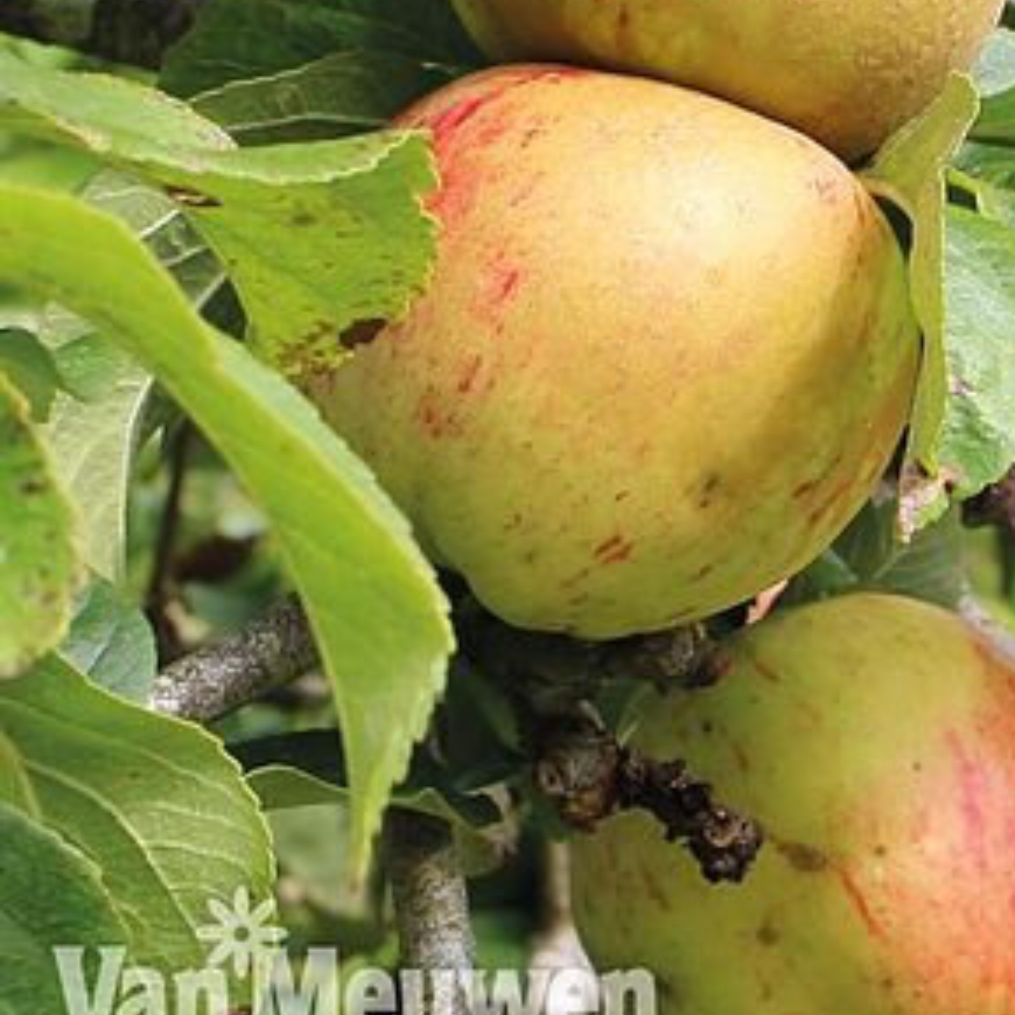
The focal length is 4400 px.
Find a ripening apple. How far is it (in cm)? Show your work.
Location: (635, 355)
Edges: (544, 628), (712, 103)
Span in pixels = sqrt((712 - 544)**2 + (628 - 103)**2) = 551 px
Actual span ~ 7.0 cm
Depth = focal length * actual span / span in pixels = 4400 * 7.0 / 551 = 55.9 cm
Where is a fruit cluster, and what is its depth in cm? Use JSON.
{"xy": [771, 355], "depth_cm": 55.4}
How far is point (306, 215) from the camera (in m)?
0.504
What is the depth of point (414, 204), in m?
0.509
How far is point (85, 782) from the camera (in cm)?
54.4
